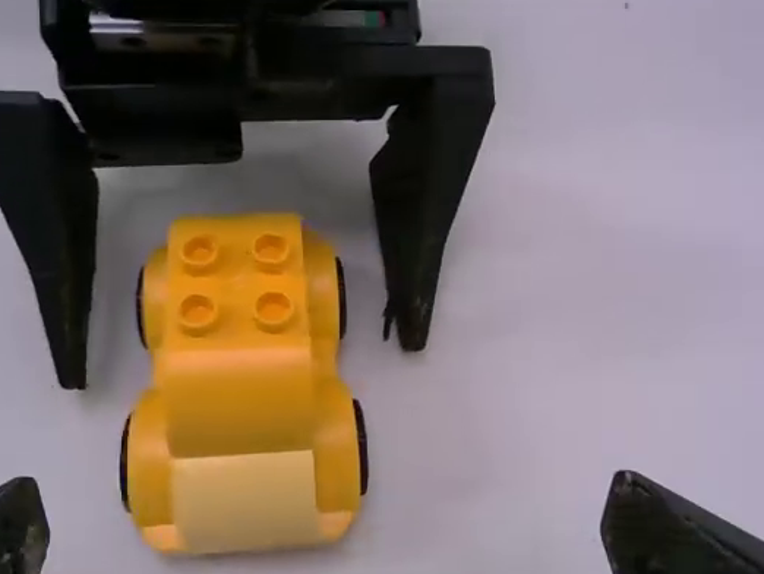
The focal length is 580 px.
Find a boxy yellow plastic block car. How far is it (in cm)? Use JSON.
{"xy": [243, 459], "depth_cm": 13.1}
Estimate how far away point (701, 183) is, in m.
0.241
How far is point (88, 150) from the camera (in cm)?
18.5
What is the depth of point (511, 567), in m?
0.156
